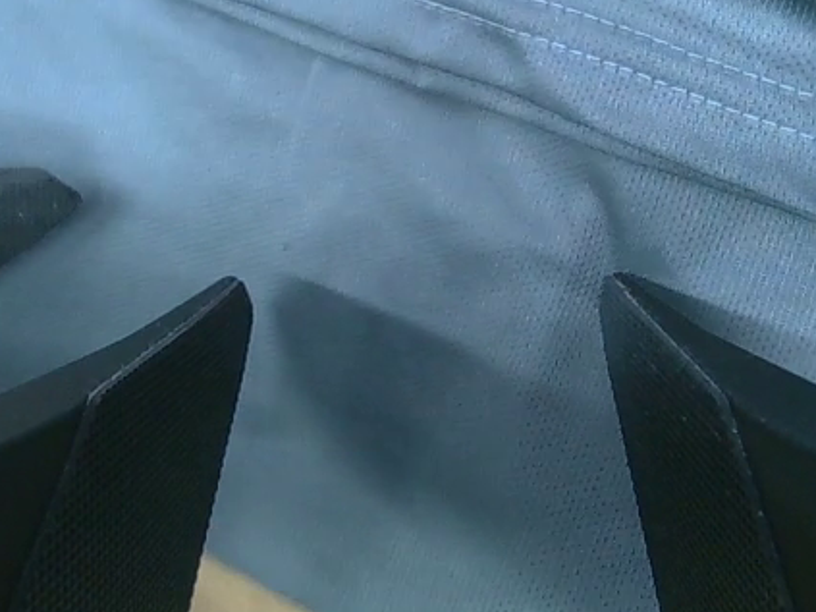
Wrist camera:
The Euclidean distance from the gripper fingertips to the cloth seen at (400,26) is 2.1 in.
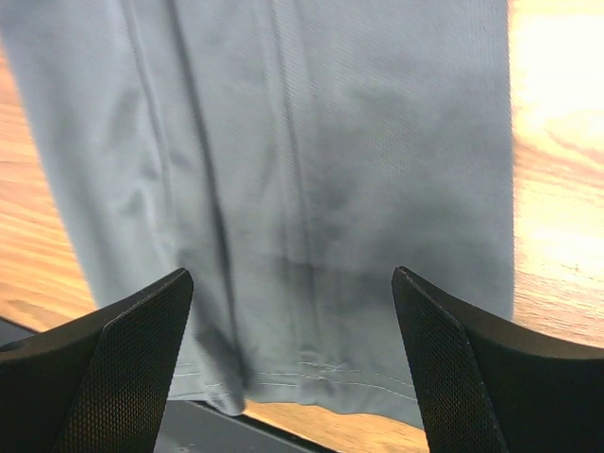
The Euclidean distance from the gripper fingertips to the dark charcoal grey t-shirt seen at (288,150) is 2.4 in.
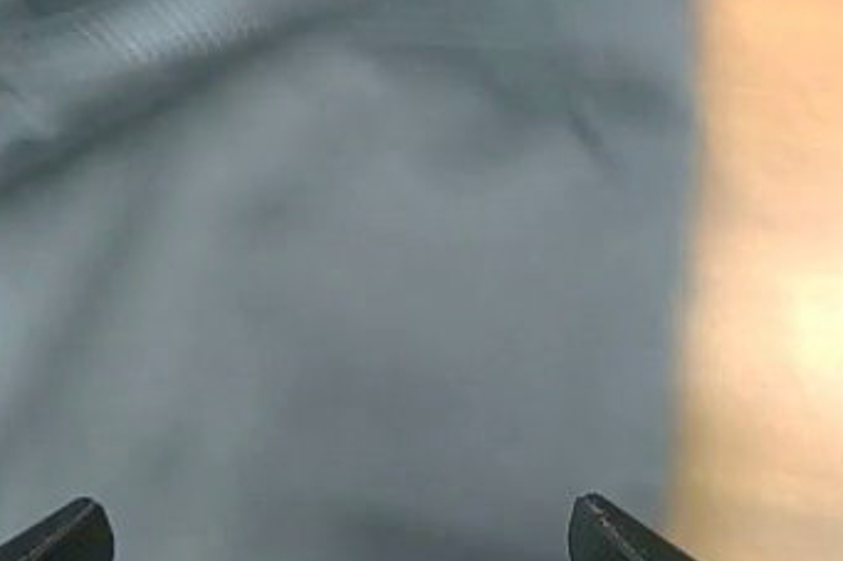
The Euclidean distance from the gripper fingertips to the cloth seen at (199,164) is 3.9 in.
